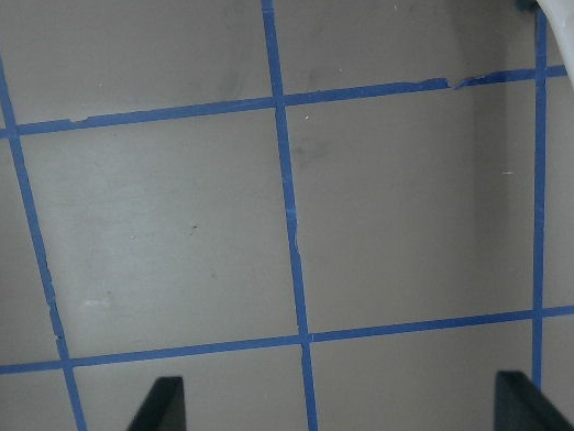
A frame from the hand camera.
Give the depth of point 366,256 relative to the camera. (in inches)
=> approx. 19.7 in
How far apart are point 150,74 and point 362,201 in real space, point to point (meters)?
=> approx. 0.227 m
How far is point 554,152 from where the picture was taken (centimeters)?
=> approx. 46.9 cm
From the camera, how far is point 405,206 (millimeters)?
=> approx. 486 mm
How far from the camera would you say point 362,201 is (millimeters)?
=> approx. 485 mm
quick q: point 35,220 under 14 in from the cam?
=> no
